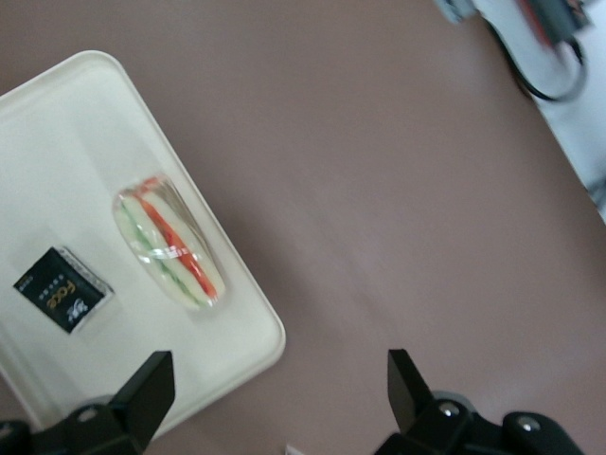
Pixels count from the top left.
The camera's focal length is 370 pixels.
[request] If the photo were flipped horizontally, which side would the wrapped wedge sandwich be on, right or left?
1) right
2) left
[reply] 1) right
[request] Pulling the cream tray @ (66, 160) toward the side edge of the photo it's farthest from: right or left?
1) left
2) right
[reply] 2) right
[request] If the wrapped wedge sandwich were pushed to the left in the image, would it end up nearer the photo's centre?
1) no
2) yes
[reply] 1) no
